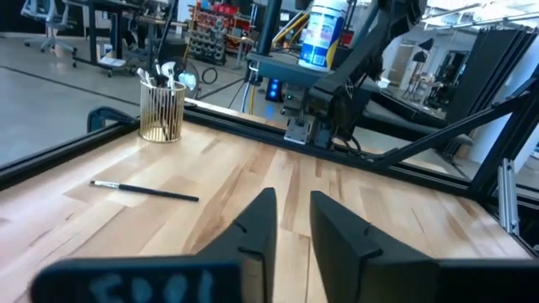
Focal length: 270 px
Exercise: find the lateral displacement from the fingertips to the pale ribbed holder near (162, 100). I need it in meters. Left by 0.208 m
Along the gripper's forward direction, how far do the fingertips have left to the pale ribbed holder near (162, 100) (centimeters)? Approximately 39.3 cm
